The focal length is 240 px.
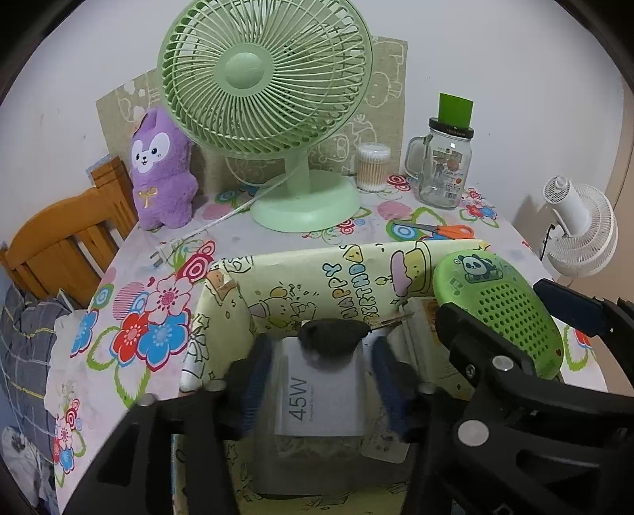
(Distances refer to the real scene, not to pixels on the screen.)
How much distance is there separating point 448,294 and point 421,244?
0.056 meters

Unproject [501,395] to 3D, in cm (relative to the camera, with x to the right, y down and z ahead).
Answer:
(4.8, 3.1, 4.5)

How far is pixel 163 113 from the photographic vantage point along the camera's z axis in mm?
278

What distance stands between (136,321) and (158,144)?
0.886 ft

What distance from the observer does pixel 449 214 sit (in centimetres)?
34.6

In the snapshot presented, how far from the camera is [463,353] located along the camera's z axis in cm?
6.9

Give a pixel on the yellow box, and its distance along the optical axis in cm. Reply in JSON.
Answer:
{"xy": [317, 273], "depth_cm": 15.2}

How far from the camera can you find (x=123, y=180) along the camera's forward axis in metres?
0.343

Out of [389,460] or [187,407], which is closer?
[187,407]

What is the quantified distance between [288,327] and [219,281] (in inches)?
2.81

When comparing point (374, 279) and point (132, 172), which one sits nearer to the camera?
point (374, 279)

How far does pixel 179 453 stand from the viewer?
6.8 centimetres

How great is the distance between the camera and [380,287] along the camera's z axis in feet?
0.546

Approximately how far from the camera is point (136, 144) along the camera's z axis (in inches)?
10.91

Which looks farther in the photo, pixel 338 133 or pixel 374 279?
pixel 338 133

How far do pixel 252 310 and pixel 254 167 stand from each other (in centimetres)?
33.6

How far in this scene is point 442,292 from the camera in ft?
0.339

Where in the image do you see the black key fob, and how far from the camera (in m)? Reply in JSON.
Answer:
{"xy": [332, 338], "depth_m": 0.124}

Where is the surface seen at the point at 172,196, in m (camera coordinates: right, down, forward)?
(-0.235, -0.129, 0.321)
